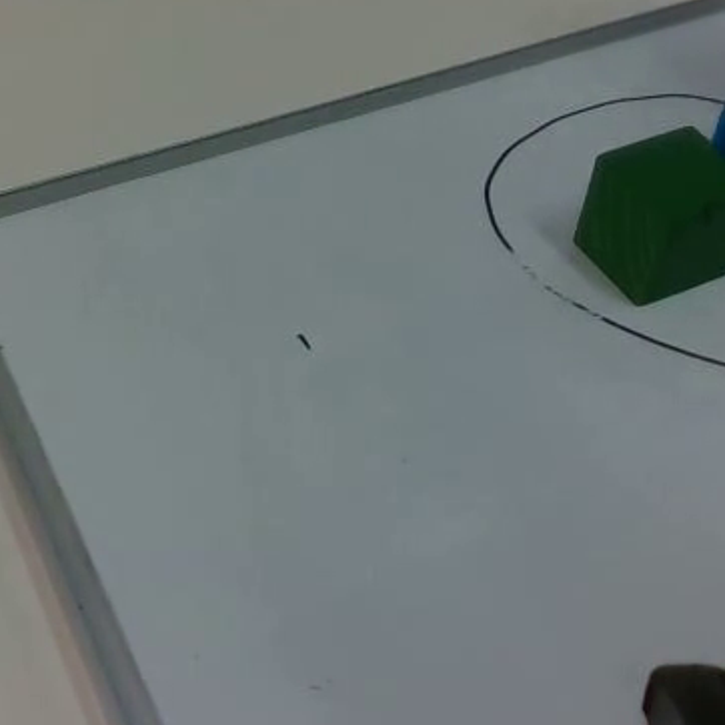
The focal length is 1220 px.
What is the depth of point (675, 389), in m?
0.51
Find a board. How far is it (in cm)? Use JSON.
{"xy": [389, 499], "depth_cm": 46.8}
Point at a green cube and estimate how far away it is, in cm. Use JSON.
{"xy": [669, 209], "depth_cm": 50.1}
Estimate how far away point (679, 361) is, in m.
0.52
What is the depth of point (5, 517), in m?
0.47
